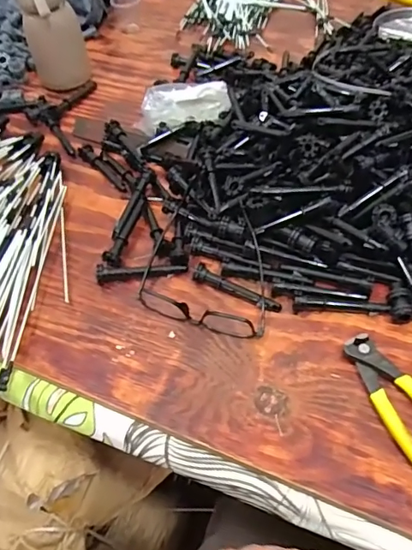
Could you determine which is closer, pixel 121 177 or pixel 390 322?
pixel 390 322

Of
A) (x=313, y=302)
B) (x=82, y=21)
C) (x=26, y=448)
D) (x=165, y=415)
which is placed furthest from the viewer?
(x=82, y=21)

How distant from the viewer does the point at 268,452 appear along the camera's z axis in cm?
39.6

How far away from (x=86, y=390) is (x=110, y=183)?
28.6 cm

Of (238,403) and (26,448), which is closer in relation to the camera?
(238,403)

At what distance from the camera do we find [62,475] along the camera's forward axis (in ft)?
2.05

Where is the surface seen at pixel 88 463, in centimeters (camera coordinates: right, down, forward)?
(-15.3, 24.6, 63.4)

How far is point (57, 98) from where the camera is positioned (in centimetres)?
74.5

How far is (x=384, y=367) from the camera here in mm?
423

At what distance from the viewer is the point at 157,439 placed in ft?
1.41

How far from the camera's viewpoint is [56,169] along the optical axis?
609mm

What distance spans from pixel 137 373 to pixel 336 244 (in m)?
0.23

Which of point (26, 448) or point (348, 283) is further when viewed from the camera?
point (26, 448)

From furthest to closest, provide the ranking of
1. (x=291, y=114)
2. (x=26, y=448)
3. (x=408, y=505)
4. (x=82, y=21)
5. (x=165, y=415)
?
(x=82, y=21)
(x=26, y=448)
(x=291, y=114)
(x=165, y=415)
(x=408, y=505)

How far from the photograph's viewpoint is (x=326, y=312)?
18.91 inches

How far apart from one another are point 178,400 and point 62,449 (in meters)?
0.29

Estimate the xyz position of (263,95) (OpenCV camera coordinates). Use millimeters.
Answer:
(74, -230, 626)

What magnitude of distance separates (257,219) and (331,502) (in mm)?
280

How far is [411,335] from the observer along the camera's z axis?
0.46 m

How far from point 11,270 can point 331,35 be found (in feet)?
2.14

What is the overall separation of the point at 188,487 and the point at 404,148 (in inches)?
27.10

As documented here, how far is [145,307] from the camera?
495 mm

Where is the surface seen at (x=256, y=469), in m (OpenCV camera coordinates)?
(0.041, 0.158, 0.394)
